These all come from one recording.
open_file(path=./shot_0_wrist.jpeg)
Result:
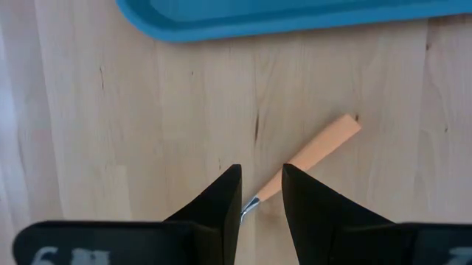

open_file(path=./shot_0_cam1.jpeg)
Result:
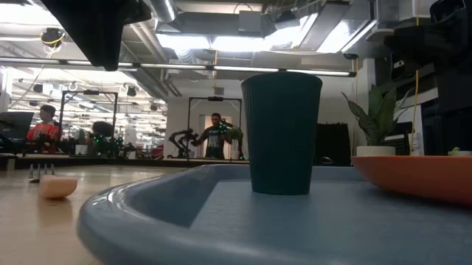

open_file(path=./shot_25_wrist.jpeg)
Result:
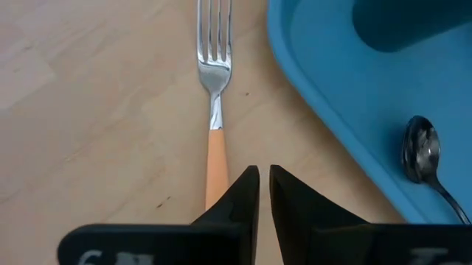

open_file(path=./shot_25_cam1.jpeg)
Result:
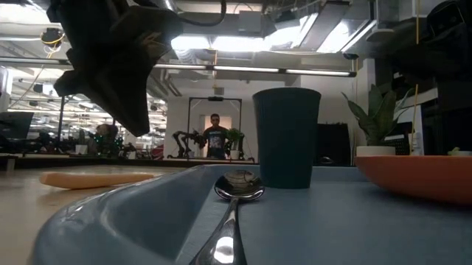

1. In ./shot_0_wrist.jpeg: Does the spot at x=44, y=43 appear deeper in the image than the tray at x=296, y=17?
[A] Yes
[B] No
A
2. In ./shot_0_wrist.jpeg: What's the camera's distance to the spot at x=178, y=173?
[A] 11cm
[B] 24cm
B
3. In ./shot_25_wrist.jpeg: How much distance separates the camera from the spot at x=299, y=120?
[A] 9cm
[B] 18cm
B
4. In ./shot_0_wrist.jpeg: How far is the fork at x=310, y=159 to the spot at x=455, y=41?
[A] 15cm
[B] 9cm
A
